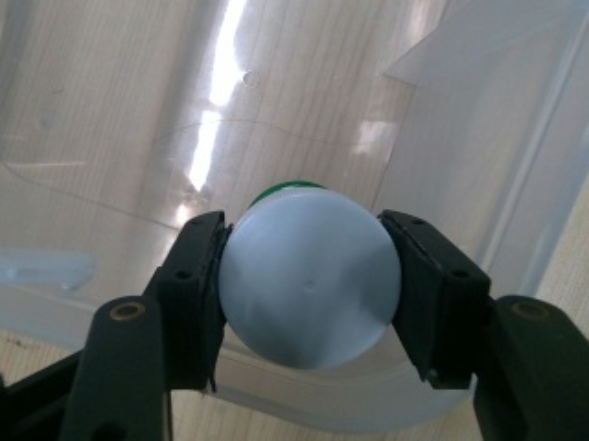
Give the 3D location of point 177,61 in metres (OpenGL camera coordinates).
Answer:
(-0.049, 0.067, -0.165)

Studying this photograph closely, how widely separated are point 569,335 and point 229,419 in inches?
6.47

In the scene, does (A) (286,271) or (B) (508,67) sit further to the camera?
(B) (508,67)

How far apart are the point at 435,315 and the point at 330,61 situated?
12.7 centimetres

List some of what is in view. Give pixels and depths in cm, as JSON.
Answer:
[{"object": "box wall", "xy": [102, 138], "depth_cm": 16.7}]

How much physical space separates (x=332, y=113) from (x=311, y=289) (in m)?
0.110

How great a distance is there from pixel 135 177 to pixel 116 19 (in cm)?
6.6

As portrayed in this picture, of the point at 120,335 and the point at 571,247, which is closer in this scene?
the point at 120,335

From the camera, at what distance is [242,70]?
0.167 m

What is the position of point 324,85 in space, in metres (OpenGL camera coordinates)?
(0.012, 0.057, -0.170)

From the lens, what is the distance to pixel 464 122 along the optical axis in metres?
0.177

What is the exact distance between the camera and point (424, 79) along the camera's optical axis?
6.79 inches

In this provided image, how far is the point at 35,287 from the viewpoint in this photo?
82mm

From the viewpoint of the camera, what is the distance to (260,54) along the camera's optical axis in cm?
16.7

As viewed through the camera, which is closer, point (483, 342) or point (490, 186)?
point (483, 342)

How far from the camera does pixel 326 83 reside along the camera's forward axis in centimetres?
17.0

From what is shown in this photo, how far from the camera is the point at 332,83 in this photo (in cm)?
17.0

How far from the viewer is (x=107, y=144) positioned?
16.8 centimetres
